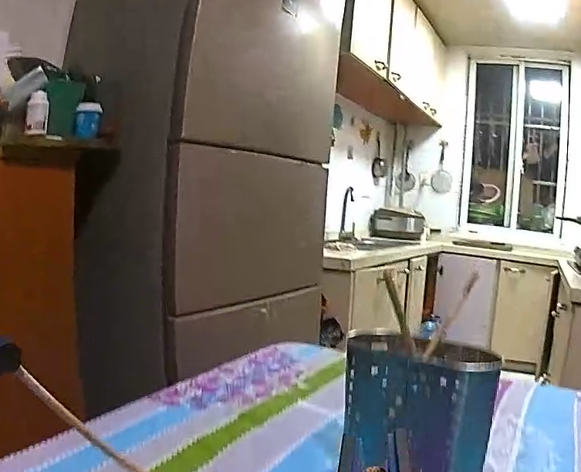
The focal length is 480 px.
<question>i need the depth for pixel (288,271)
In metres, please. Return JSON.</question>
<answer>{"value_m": 1.246}</answer>
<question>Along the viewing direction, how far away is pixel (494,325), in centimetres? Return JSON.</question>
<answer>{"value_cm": 282.6}</answer>
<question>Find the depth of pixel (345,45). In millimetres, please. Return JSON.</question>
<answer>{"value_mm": 1978}</answer>
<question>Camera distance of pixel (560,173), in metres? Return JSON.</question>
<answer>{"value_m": 3.096}</answer>
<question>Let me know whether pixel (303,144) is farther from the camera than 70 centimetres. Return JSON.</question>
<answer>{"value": true}</answer>
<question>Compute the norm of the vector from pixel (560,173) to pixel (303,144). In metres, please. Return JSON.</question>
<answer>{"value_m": 2.677}</answer>
